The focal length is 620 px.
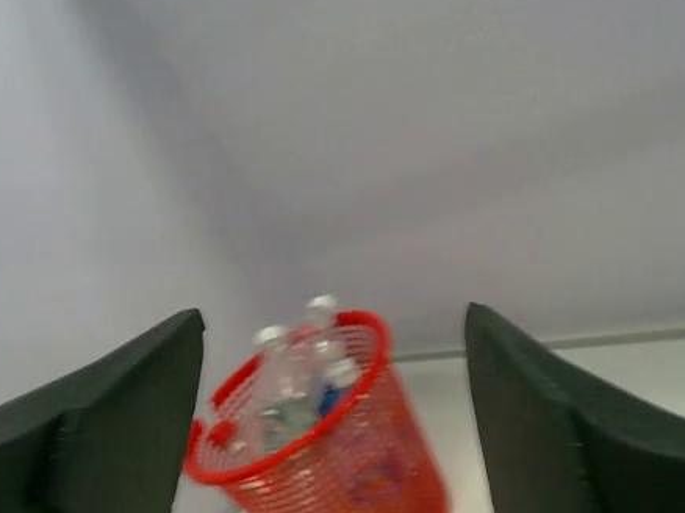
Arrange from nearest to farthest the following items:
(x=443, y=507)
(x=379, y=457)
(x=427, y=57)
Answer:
(x=379, y=457) → (x=443, y=507) → (x=427, y=57)

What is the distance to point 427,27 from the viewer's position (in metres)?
0.703

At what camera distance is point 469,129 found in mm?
747

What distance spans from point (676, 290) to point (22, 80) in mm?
853

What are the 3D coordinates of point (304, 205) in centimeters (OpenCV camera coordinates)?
(-6.2, -8.3, 100.6)

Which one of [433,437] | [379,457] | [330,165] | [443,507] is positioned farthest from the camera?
[330,165]

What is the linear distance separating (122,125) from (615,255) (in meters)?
0.687

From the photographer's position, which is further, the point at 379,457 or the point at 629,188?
the point at 629,188

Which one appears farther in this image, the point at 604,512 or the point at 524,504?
the point at 524,504

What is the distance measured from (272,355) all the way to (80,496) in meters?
0.631

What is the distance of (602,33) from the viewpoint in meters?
0.600

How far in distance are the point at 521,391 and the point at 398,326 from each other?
947mm

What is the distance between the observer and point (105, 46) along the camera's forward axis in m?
0.889

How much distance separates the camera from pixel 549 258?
2.585 feet

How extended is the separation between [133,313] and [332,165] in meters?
0.352

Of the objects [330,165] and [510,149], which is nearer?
[510,149]

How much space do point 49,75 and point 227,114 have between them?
0.867 ft

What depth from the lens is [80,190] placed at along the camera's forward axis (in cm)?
83.4

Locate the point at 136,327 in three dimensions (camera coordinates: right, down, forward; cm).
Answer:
(-28.3, 9.8, 85.7)

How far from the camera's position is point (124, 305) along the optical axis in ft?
2.788

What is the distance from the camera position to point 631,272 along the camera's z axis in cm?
73.0

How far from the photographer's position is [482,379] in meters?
0.134

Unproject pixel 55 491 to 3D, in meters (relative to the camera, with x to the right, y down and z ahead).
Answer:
(-0.036, 0.030, 0.079)
